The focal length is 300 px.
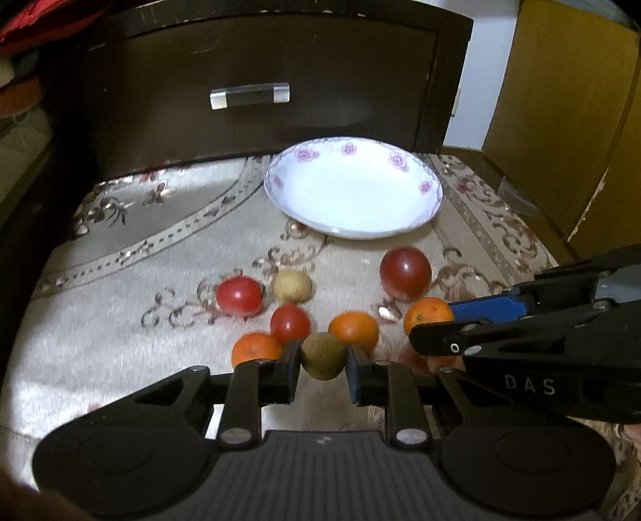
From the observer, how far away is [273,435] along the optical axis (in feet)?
0.198

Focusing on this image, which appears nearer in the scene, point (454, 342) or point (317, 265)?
point (454, 342)

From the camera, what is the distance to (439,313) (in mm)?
163

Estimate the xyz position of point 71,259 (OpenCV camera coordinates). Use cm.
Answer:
(-26.8, -1.9, 23.4)

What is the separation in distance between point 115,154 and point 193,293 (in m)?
0.249

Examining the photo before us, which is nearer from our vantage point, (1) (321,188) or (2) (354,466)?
(2) (354,466)

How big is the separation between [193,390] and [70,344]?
19.8 cm

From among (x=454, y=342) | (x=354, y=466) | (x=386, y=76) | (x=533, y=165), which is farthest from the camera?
(x=533, y=165)

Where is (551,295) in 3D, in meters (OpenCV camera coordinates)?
(0.124, 0.010, 0.127)

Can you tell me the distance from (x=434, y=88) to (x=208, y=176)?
30.8 centimetres

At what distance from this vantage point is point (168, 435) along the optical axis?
5.5 cm

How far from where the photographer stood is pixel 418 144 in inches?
14.89

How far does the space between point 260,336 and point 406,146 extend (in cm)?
33.8

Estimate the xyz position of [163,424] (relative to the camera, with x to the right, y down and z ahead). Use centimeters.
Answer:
(-3.9, 3.6, 5.9)

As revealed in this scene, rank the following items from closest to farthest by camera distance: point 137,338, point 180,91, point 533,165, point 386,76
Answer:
point 137,338 → point 180,91 → point 386,76 → point 533,165

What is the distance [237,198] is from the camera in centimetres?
30.5

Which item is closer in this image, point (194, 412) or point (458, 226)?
point (194, 412)

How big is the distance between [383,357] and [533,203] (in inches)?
29.80

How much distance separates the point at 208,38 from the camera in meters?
0.223

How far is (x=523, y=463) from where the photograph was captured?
0.138ft

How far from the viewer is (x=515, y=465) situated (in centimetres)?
4.3

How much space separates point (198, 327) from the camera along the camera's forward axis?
0.205 meters

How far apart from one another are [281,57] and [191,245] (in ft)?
0.743
